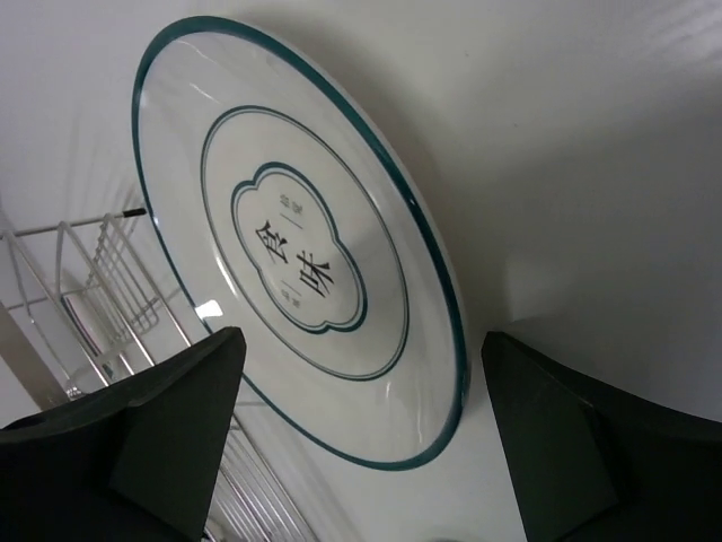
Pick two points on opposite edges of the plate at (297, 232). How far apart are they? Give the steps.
Real span ≈ 20.3 cm
Edges: (168, 27), (434, 456)
Span in the image = √((434 - 168)² + (456 - 27)²) = 505 px
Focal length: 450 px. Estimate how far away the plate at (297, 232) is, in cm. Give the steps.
Depth = focal length · real span / span in the image = 450 · 20.3 / 505 = 18.1 cm
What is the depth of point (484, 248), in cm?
13.0
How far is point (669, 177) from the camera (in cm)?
9.1
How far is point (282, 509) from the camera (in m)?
0.422
